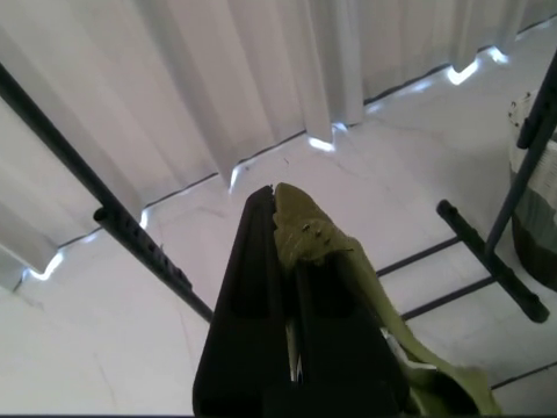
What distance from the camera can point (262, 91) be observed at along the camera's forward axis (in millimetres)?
1297

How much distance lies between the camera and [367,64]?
54.74 inches

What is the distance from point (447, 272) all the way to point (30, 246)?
1.411 m

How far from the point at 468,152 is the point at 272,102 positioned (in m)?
0.686

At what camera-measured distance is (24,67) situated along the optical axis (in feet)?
3.048

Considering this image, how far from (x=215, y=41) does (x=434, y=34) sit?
2.705 ft

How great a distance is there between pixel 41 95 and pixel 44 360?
85.4 centimetres

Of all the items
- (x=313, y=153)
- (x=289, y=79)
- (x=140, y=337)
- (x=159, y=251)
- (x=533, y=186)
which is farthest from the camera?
(x=313, y=153)

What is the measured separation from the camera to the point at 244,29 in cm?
111.2

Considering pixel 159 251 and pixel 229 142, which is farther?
pixel 229 142

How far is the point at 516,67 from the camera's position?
4.903 ft

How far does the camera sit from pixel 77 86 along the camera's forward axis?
102.8 cm

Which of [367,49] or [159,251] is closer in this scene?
[159,251]

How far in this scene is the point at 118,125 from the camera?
3.836 feet

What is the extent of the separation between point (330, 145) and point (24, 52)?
3.361 feet

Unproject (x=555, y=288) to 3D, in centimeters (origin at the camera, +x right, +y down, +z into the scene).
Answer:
(69.2, 20.0, 100.4)

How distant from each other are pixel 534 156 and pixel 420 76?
0.885m

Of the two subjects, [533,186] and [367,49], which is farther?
[367,49]

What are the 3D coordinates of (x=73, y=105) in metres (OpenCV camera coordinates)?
(-0.607, -0.309, 1.065)

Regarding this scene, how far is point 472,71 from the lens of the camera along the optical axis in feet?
4.997

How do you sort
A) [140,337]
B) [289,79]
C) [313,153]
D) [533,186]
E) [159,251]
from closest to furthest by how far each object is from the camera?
[159,251]
[533,186]
[140,337]
[289,79]
[313,153]

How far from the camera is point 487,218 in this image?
1168mm

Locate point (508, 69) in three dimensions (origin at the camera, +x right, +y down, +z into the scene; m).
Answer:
(0.867, -0.530, 1.499)
